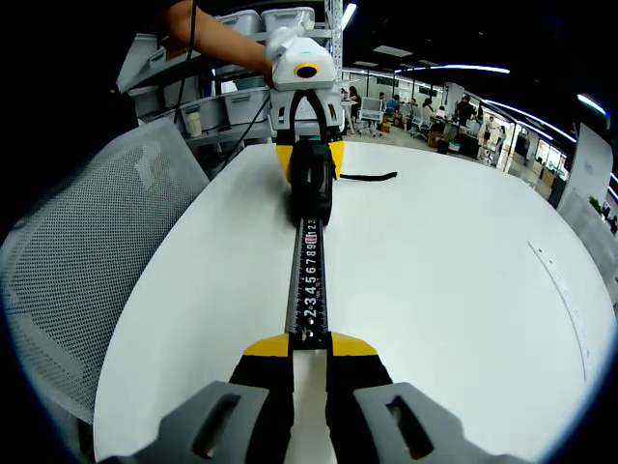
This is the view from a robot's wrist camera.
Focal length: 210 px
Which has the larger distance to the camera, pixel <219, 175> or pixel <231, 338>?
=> pixel <219, 175>
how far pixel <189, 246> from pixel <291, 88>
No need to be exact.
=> approx. 22 cm
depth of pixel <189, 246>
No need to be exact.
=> approx. 21 cm
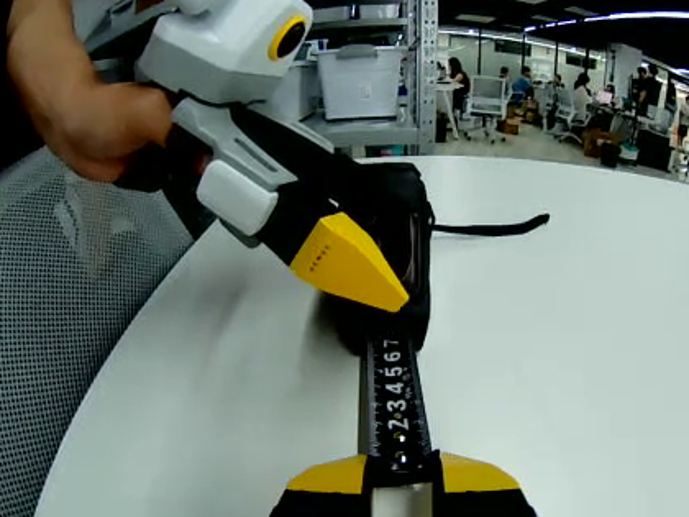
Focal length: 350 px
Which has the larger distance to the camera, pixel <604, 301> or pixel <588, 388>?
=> pixel <604, 301>
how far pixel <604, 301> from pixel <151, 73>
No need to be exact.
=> approx. 30 cm
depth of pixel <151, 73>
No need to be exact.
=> approx. 13 cm
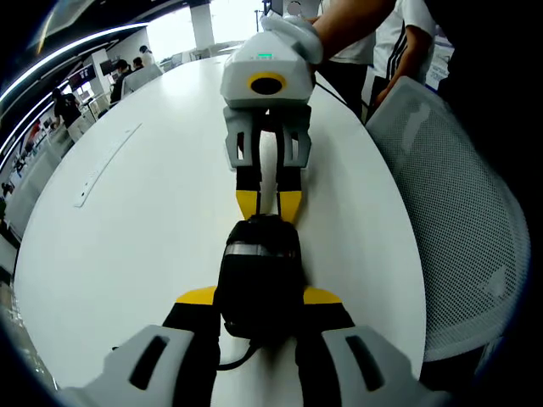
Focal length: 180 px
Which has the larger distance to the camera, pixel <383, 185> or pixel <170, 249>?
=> pixel <383, 185>
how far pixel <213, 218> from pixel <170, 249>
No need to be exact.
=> approx. 6 cm
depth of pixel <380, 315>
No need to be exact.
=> approx. 13 cm
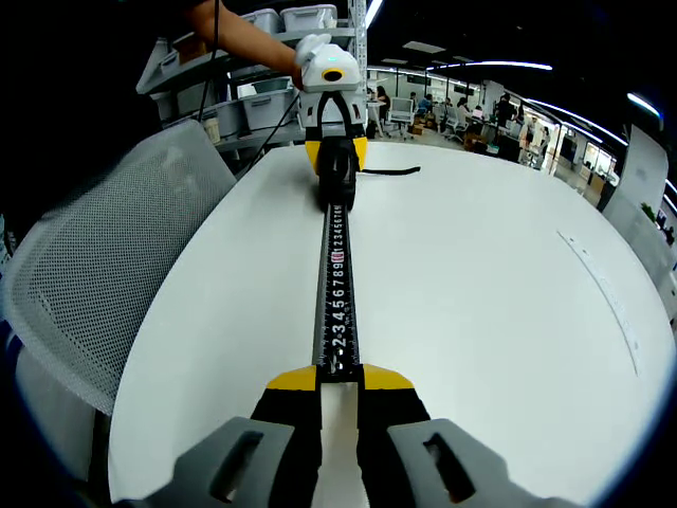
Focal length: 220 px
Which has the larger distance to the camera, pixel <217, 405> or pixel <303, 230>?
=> pixel <303, 230>
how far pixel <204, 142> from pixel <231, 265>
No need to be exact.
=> approx. 29 cm
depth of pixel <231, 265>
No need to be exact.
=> approx. 20 cm
